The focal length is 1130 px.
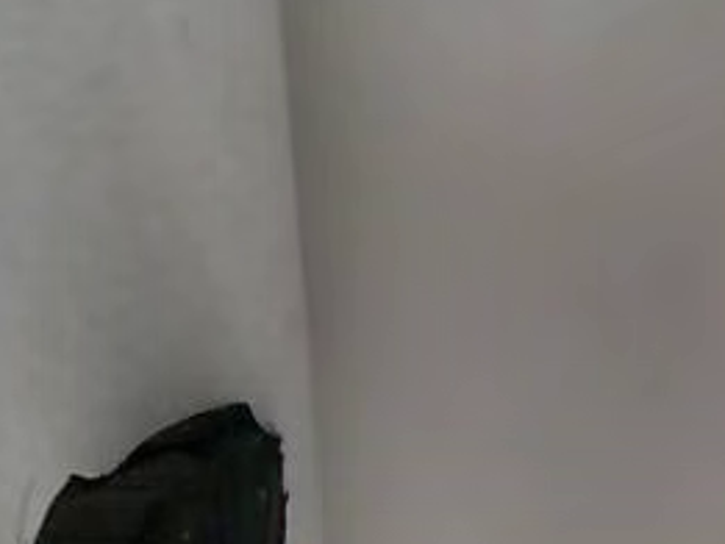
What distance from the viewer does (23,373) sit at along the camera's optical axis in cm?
10.0

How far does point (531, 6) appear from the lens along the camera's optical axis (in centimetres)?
12.0

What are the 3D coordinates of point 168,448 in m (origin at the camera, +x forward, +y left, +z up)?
(0.090, 0.015, -0.014)

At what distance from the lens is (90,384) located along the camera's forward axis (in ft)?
0.323

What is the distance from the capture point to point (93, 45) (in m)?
0.089

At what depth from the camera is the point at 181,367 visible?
99mm

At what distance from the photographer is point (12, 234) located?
0.311 feet

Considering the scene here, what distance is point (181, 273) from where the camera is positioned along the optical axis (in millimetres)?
98

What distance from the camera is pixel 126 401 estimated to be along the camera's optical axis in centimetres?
9.9

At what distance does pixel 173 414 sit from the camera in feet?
0.327
